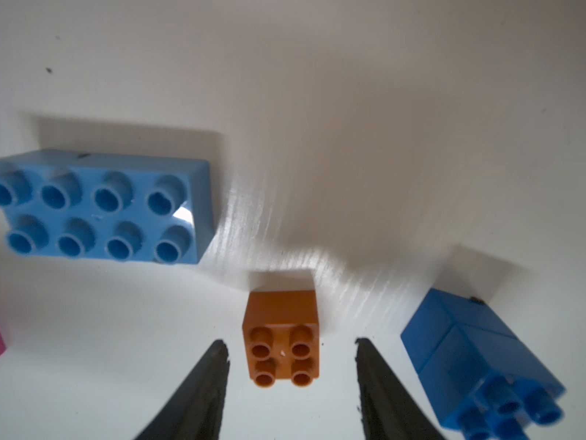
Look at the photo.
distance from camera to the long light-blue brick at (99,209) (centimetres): 8
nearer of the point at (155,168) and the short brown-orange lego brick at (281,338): point at (155,168)
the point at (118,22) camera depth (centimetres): 7
